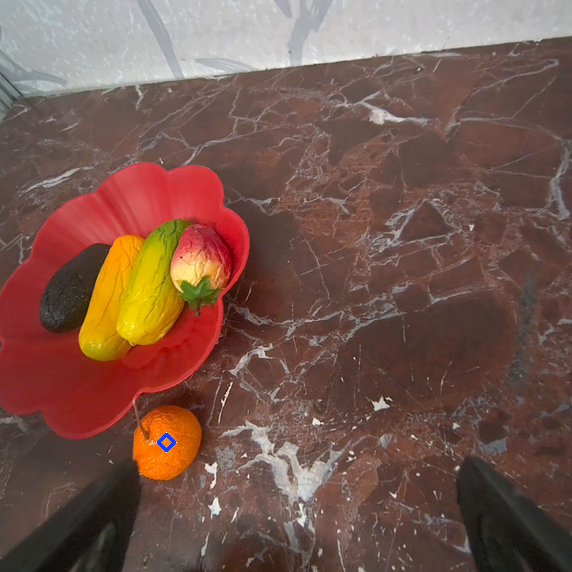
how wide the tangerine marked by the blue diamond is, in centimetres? I'd put it at 4.8 centimetres.
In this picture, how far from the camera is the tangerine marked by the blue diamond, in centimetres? The tangerine marked by the blue diamond sits about 23.2 centimetres away.
